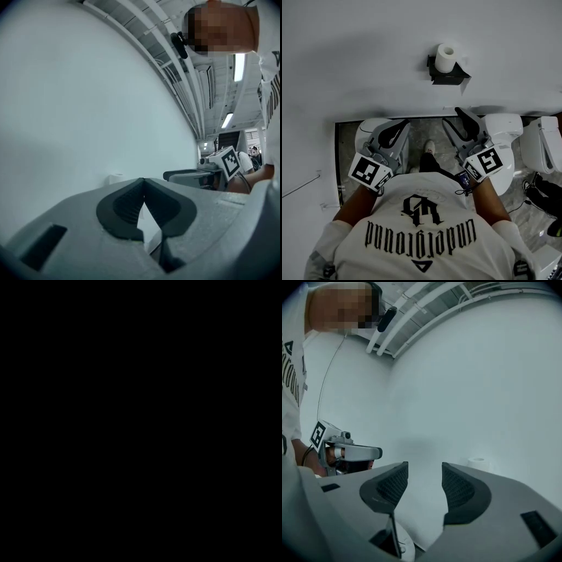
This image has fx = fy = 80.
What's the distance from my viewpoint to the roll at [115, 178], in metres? About 0.37 m.
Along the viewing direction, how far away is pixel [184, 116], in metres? About 2.20 m.
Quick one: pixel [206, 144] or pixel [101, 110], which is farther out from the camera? Pixel [206, 144].
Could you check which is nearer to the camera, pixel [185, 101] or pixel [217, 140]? Pixel [185, 101].
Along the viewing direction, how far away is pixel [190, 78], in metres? About 1.11 m.
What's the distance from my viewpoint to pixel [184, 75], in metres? About 1.02 m.
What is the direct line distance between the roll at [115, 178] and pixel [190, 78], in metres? About 1.80 m.
